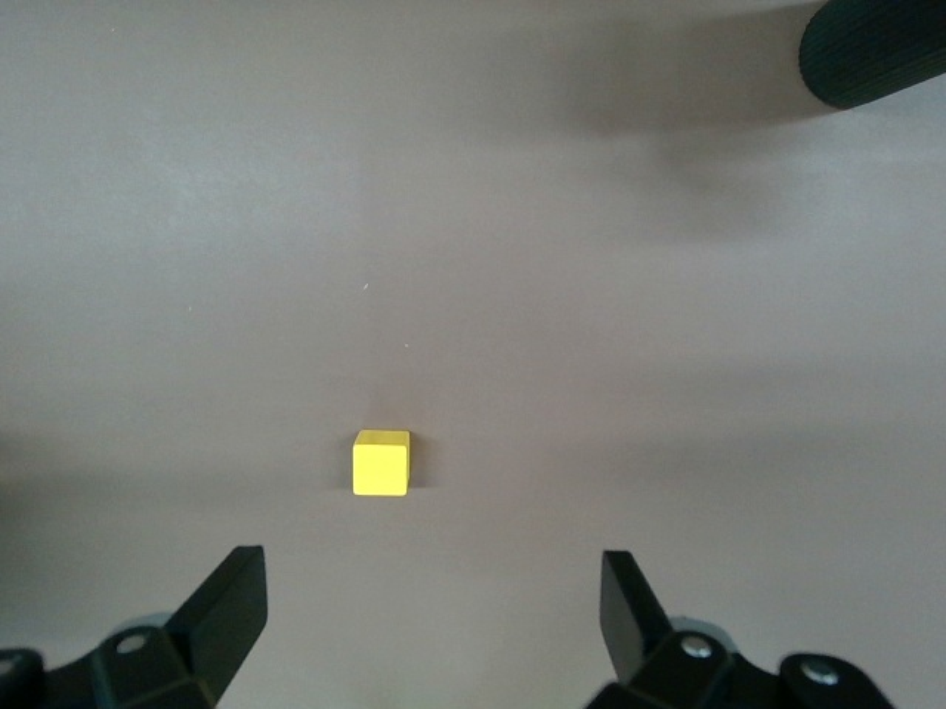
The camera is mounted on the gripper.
State the lateral offset of the block with respect to the gripper tips. The lateral shift required before the jaws line up with the block is 7.2 cm left.
In the approach direction, what's the distance between the fingertips and the block? The fingertips would come level with the block after a forward move of 35.8 cm.
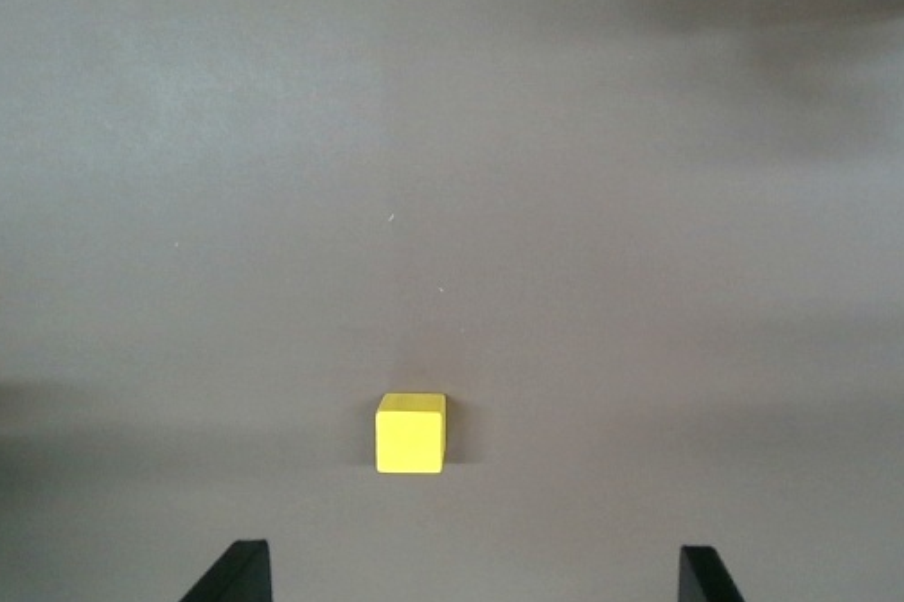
State the lateral offset of the block with respect to the gripper tips. The lateral shift required before the jaws line up with the block is 7.4 cm left.
In the approach direction, what's the distance between the fingertips and the block? The fingertips would come level with the block after a forward move of 35.7 cm.
